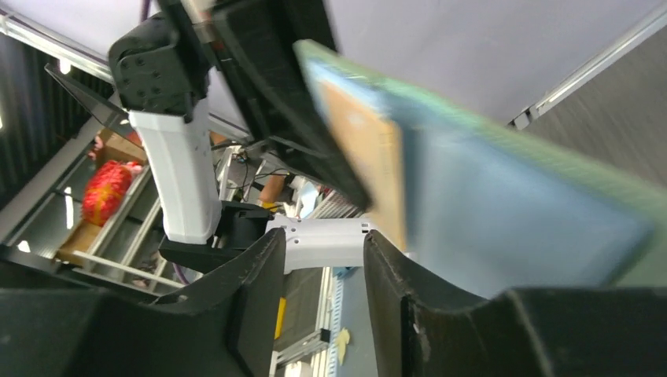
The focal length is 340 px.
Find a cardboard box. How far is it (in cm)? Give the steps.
Location: (84, 233)
Edge pixels: (68, 261), (88, 222)
Size in pixels = √((88 − 68)² + (261 − 222)²) = 44 px
Physical size ≈ 39.6 cm
Distance from the camera = focal length × physical size ÷ size in pixels = 340 × 39.6 ÷ 44 = 306.0 cm
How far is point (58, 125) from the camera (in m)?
3.51
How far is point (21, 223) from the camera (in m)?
3.27
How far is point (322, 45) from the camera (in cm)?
18.1
